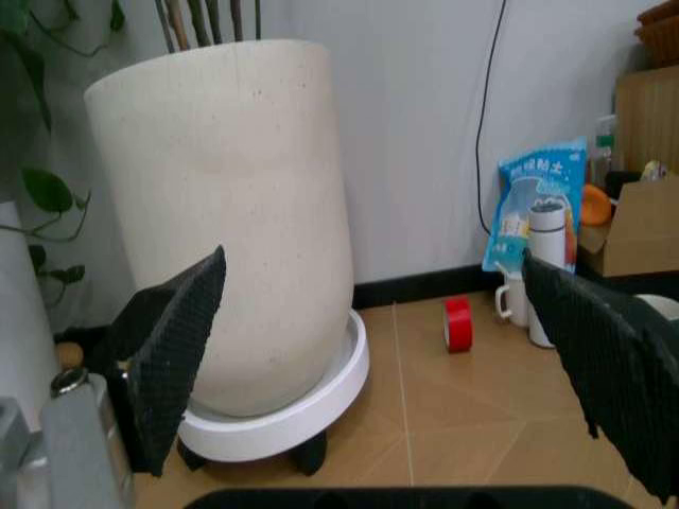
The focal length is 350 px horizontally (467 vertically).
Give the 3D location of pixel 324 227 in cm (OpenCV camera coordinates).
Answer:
(-2.1, -3.4, 53.8)

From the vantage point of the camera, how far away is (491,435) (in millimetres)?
563

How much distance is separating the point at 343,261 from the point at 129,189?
32.9cm

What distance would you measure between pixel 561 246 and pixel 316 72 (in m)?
0.53

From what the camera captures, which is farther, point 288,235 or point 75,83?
point 75,83

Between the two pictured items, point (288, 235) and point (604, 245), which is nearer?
point (288, 235)

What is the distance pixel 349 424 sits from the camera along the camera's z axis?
651 mm

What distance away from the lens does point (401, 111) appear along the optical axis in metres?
0.91

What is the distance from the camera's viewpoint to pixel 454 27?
0.86 m

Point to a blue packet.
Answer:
(536, 196)

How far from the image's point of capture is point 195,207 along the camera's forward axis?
45.1 centimetres

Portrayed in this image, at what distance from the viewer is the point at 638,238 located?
0.64m

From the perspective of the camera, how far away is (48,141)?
1.04 metres

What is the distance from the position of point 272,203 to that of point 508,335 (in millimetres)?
601

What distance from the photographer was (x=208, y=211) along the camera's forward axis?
0.45 m

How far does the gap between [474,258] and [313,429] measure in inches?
25.00

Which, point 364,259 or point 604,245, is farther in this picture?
point 364,259

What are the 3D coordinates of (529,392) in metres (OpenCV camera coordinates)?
(0.352, 0.188, 0.622)
